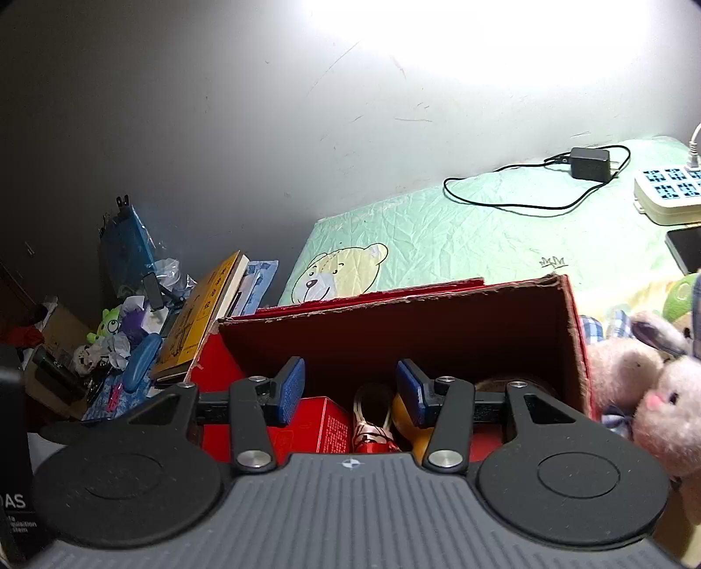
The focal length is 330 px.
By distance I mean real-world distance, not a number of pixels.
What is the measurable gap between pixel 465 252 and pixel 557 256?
11.5 centimetres

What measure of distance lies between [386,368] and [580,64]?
1.673ft

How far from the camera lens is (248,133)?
50.4 centimetres

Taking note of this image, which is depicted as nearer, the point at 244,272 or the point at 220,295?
the point at 220,295

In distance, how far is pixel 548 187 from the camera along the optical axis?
15.44 inches

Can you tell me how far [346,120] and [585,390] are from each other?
1.581 ft

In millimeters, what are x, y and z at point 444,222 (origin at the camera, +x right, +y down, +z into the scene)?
(126, -88, 443)

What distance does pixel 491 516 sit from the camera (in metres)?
0.041

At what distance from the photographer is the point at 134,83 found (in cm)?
43.7

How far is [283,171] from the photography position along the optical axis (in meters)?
0.549

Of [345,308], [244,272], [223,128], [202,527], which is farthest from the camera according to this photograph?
[244,272]

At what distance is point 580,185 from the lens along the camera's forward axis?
363mm

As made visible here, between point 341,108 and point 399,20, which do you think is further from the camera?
point 341,108

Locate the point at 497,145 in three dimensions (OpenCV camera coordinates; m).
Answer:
(0.225, -0.221, 0.450)

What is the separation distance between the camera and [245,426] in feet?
0.227

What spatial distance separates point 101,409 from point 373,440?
68.8 cm

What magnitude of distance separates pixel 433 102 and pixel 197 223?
53.5 centimetres

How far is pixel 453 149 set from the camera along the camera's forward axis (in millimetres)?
472

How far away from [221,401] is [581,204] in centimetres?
44.1

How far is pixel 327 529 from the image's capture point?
0.040 m

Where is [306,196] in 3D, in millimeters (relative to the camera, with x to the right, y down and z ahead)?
(-85, -161, 576)

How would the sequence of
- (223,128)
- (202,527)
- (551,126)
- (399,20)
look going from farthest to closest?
(223,128), (551,126), (399,20), (202,527)

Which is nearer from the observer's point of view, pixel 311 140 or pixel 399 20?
pixel 399 20
